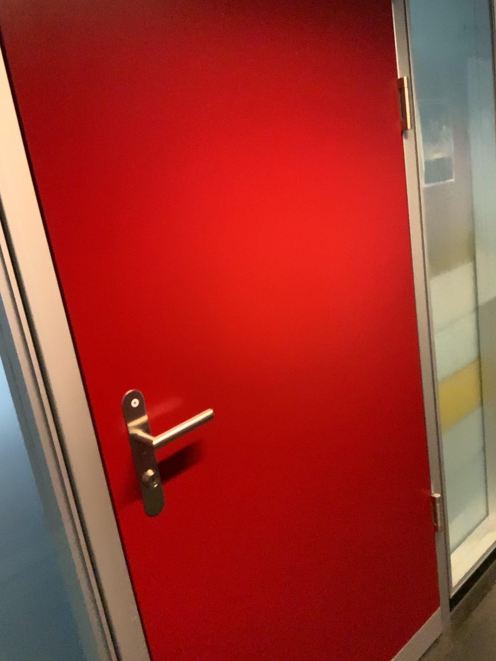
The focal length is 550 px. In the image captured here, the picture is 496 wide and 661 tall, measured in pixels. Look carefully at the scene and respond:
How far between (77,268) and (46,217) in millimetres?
88

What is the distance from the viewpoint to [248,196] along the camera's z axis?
1070 mm

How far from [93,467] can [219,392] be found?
0.91 ft

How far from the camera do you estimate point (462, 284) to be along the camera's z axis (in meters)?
1.84

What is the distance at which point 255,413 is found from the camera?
113 centimetres

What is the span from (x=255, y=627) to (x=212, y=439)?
457 millimetres

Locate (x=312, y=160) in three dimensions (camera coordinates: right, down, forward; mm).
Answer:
(140, -347, 1180)

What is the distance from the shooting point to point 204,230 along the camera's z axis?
1009 millimetres

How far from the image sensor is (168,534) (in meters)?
1.01

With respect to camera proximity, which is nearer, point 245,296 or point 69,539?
point 69,539

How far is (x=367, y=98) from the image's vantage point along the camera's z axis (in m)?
1.28

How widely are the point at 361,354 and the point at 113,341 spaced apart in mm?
671

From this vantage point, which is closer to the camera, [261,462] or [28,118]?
[28,118]

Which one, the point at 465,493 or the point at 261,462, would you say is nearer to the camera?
the point at 261,462

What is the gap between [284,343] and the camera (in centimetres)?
117

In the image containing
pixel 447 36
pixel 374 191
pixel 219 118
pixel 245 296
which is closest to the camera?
pixel 219 118

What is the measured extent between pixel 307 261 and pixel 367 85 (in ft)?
1.47

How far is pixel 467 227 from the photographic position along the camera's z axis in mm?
1856

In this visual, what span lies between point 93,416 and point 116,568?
27cm

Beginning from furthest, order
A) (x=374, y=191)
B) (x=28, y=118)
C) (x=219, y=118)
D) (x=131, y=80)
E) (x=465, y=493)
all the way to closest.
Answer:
(x=465, y=493) → (x=374, y=191) → (x=219, y=118) → (x=131, y=80) → (x=28, y=118)

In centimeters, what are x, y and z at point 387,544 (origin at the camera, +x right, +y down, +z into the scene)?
(38, 60, 151)

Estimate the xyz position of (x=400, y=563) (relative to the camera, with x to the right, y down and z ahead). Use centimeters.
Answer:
(43, 67, 156)

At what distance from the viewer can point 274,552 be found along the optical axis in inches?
47.4
